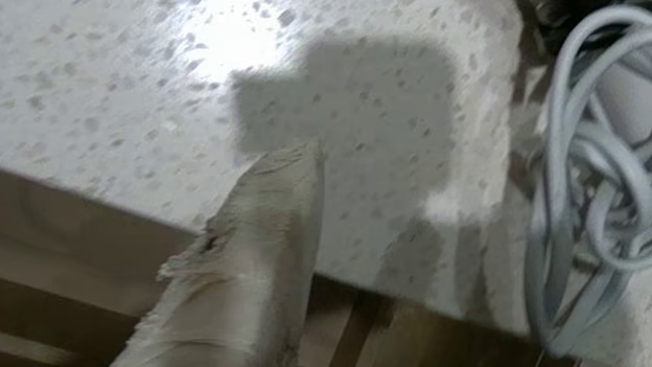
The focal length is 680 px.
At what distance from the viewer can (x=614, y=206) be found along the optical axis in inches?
8.27

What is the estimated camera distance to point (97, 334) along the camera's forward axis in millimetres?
784

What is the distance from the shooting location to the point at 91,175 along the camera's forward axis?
0.227 metres

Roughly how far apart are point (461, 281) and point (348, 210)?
0.049 metres

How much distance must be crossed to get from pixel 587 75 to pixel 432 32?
0.057 meters

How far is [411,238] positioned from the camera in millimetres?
236

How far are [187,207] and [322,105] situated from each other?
0.180 feet

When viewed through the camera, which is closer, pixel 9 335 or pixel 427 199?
pixel 427 199

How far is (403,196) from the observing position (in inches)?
9.22

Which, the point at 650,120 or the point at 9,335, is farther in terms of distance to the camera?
the point at 9,335

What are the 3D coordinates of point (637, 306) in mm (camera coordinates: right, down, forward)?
(120, 48, 242)

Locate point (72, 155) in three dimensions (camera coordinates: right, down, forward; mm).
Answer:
(-77, -9, 226)

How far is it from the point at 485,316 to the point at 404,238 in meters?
0.043

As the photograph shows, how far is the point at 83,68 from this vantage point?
224 mm

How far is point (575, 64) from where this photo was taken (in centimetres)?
20.0

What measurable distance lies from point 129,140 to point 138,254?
0.601 metres

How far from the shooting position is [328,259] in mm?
235

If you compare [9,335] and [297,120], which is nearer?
[297,120]

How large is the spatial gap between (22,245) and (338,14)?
66.0 centimetres

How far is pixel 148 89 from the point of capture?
0.225 meters

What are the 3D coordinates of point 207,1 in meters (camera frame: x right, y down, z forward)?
(-0.036, -0.057, 0.224)
